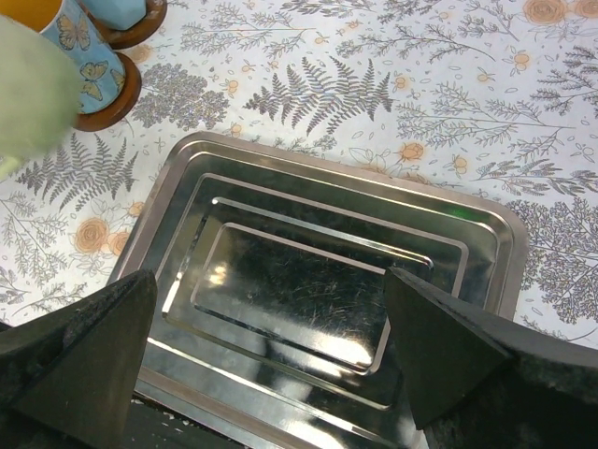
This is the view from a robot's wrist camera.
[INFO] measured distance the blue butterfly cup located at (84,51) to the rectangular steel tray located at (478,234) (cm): 41.4
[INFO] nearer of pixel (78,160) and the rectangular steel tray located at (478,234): rectangular steel tray located at (478,234)
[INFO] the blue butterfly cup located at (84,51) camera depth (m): 0.390
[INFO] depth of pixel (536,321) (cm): 33.2
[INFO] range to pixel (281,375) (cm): 34.2
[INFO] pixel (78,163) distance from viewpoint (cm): 45.1
